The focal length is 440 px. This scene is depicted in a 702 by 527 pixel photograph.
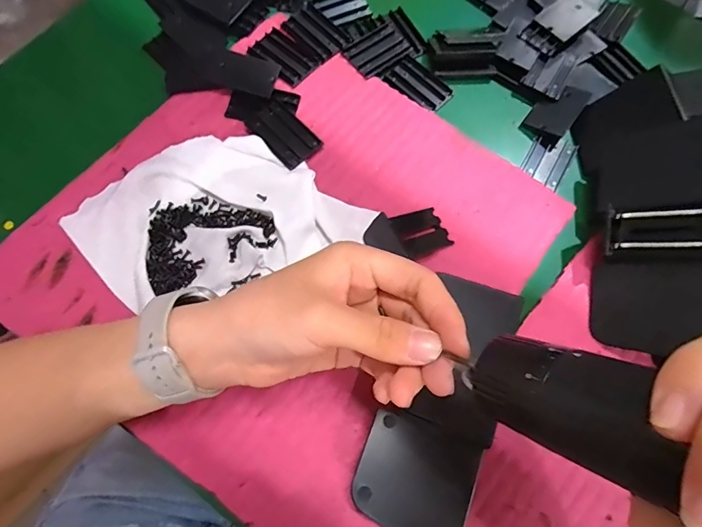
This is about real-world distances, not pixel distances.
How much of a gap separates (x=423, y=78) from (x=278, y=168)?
0.157 meters

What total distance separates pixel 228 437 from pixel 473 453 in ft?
0.504

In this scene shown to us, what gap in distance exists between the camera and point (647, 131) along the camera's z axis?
1.091 feet

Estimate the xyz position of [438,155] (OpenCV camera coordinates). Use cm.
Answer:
(7.1, -8.8, 36.2)

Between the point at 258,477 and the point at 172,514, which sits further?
the point at 172,514

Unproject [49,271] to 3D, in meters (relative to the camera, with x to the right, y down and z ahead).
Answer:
(-0.213, 0.006, 0.310)

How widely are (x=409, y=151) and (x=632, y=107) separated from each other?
17.6 centimetres

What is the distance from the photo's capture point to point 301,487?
27.6cm

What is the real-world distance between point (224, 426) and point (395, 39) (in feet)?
1.126

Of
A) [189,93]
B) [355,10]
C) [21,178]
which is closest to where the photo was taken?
[189,93]

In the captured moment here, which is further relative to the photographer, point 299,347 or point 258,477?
point 258,477

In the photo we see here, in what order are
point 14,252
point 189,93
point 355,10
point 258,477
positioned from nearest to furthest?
point 258,477
point 14,252
point 189,93
point 355,10

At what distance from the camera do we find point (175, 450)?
10.87 inches

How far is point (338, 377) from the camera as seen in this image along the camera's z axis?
299 mm

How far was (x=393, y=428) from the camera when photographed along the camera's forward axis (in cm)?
26.9

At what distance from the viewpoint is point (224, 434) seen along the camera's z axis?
284 millimetres

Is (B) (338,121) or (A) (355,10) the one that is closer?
(B) (338,121)

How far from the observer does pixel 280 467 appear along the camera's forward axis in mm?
280

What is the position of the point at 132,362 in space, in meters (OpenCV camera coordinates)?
(-0.112, 0.051, 0.225)

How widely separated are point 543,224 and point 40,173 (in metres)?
0.527

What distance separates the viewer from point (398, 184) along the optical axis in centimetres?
35.0

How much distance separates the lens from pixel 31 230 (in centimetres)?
31.5

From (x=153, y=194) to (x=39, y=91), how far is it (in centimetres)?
20.5
